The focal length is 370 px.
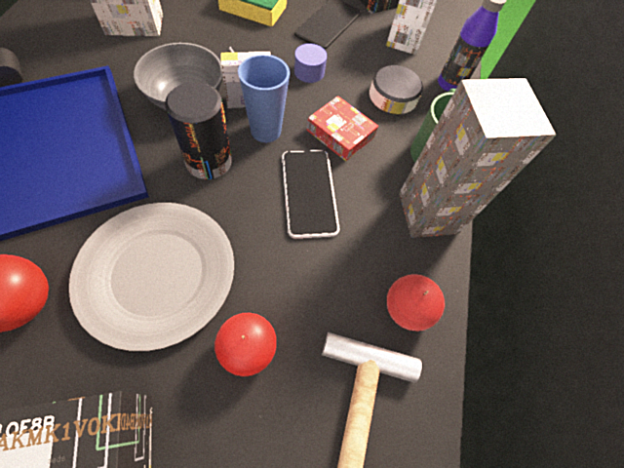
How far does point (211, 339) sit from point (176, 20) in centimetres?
59.1

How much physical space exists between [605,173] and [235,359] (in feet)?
1.714

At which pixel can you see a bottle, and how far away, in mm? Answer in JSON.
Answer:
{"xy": [471, 44], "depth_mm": 577}

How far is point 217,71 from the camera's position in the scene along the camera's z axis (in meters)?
0.582

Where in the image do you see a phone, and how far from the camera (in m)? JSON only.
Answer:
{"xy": [328, 23], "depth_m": 0.703}

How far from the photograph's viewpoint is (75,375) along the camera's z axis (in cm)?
40.3

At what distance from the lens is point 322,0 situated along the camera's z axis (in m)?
0.748

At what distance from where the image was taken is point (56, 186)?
50.1 centimetres

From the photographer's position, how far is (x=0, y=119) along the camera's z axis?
0.543 m

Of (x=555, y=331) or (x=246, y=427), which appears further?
(x=555, y=331)

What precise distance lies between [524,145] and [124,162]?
1.660 feet

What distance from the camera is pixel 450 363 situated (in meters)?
0.444

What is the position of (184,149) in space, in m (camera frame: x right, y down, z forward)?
(-0.165, -0.109, 0.476)

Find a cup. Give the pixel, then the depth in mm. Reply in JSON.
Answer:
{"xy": [264, 99], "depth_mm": 484}

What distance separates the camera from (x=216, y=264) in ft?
1.517

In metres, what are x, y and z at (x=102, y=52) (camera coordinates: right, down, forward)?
(-0.358, -0.311, 0.628)

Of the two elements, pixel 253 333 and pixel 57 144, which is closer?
pixel 253 333

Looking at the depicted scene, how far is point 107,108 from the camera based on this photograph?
570mm

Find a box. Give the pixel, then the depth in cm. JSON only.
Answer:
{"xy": [341, 128], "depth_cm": 56.0}

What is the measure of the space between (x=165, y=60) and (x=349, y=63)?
316 millimetres

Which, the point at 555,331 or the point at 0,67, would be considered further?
the point at 0,67
